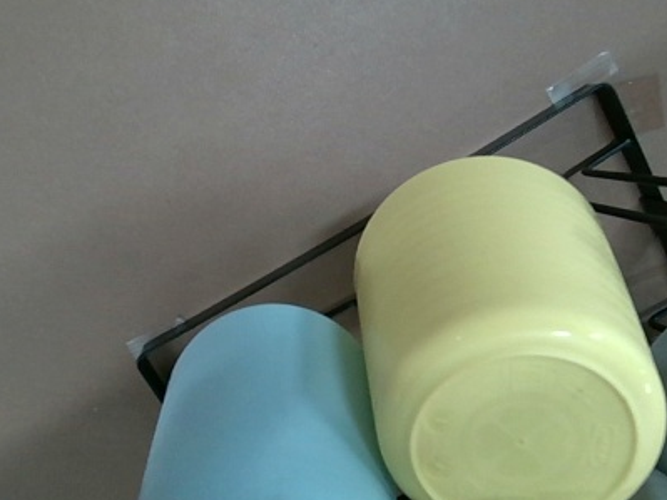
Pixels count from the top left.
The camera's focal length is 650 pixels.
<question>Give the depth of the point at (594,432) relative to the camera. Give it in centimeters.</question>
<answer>~12.9 centimeters</answer>
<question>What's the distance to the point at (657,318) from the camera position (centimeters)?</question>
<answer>~30.3 centimeters</answer>
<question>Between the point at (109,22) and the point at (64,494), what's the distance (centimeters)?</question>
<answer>~20.7 centimeters</answer>
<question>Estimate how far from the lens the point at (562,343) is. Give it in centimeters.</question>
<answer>~12.3 centimeters</answer>
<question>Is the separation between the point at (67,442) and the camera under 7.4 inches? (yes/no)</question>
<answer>No</answer>
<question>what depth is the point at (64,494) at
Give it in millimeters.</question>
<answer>~288 millimeters</answer>
